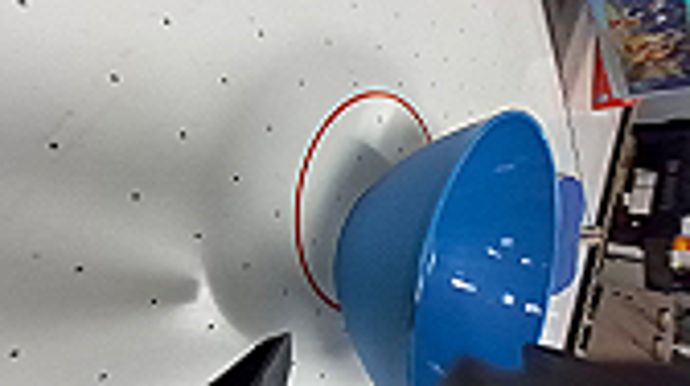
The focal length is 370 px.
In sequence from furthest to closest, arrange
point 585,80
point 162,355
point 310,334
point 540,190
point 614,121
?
point 614,121
point 585,80
point 540,190
point 310,334
point 162,355

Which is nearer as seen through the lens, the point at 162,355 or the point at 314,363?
the point at 162,355

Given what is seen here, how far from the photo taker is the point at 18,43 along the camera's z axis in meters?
0.095

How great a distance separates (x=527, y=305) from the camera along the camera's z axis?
22.5 cm

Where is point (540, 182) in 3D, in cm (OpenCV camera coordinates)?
(11.0, -0.6, 21.0)

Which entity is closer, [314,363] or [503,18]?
[314,363]

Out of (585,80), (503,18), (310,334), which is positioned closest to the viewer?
(310,334)

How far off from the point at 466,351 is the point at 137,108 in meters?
0.211

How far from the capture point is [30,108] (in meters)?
0.099

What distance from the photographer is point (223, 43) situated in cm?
13.4

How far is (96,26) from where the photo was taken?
10.7 centimetres

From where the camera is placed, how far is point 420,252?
4.63 inches

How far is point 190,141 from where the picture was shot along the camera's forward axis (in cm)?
13.0

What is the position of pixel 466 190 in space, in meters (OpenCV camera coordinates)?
(0.073, -0.001, 0.224)

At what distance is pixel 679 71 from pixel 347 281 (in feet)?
1.267

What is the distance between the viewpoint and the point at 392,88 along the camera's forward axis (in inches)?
8.09

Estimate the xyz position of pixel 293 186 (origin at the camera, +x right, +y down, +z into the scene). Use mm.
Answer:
(-22, -3, 164)

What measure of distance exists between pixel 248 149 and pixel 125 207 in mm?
48

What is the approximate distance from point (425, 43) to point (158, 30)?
0.155 m

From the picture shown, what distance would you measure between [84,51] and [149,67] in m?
0.017

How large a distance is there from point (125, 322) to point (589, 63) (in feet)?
1.936

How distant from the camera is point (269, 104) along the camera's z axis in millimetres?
150

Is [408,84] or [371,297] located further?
[408,84]
